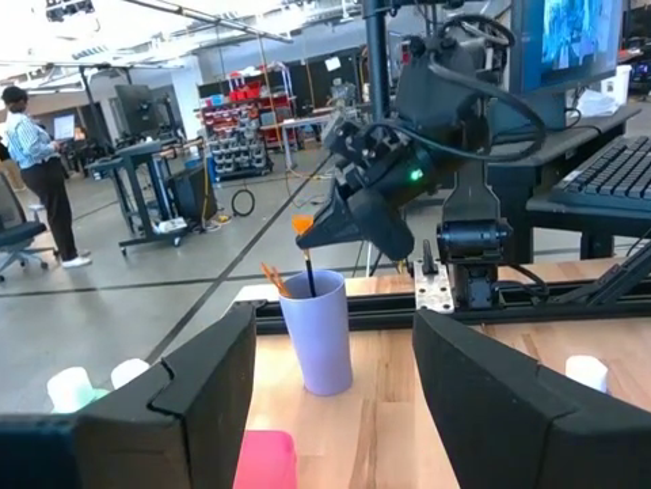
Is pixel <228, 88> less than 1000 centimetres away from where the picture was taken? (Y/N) Y
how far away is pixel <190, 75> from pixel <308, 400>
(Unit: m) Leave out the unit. 5.389
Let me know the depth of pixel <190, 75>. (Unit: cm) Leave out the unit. 515.7
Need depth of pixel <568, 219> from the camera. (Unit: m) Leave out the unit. 0.803
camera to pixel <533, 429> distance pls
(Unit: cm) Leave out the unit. 6.3
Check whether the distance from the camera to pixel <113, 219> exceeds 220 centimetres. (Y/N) Y
